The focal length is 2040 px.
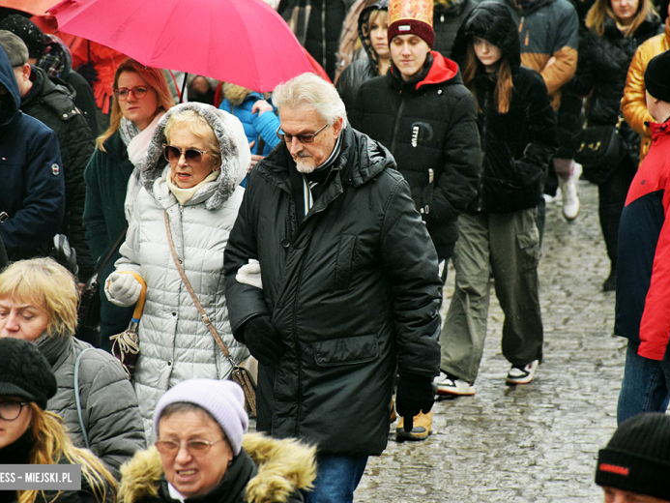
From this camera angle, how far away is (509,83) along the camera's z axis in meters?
13.6

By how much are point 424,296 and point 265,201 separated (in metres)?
0.82

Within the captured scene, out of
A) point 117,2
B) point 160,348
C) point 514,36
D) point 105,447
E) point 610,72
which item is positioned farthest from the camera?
point 610,72

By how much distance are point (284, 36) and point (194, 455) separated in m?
5.52

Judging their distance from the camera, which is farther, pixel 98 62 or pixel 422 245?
pixel 98 62

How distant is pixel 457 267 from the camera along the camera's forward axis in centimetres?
1408

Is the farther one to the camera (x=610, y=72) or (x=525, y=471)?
(x=610, y=72)

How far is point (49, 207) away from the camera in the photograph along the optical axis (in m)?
11.5

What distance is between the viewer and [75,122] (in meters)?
13.6

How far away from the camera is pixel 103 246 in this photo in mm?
11188

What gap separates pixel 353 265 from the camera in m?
8.13

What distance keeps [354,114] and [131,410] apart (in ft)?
19.5

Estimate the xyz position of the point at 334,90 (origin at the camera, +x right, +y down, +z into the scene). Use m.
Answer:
(0.00, -0.66, 8.35)

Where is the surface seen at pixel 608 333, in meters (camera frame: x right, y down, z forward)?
(2.26, 0.67, 16.84)

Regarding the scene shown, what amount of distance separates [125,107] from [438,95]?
231 cm

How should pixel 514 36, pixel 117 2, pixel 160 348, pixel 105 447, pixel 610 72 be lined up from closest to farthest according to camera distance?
1. pixel 105 447
2. pixel 160 348
3. pixel 117 2
4. pixel 514 36
5. pixel 610 72

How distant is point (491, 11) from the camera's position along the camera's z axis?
1334 cm

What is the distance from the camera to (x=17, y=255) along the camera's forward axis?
1166 cm

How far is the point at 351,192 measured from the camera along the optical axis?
27.0ft

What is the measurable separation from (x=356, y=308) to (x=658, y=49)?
7515 millimetres

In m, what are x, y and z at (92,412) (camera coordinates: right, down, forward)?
(-0.85, 0.56, 7.13)

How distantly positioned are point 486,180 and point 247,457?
25.6 feet

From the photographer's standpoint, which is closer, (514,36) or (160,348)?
(160,348)
